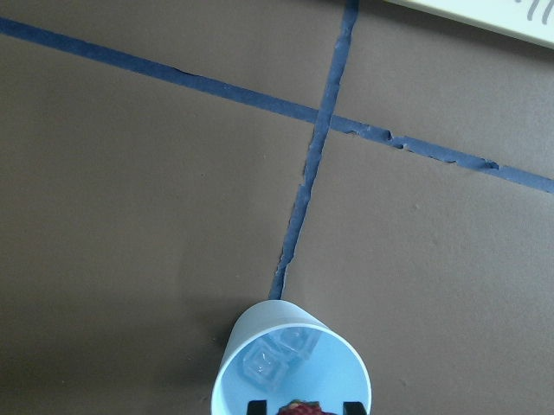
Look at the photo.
The distance from the camera to point x=253, y=181 is 0.267 m.
The vector from point x=394, y=388 to point x=247, y=248 has a length of 0.145 m.
The picture puts point x=541, y=255 at a depth of 0.294 m.
The camera's distance to point x=394, y=388 comes out to 0.284 m.
From point x=125, y=277 to point x=541, y=255 it is 0.293 m.
Point x=478, y=227 lies at roughly 0.287 m from the camera.
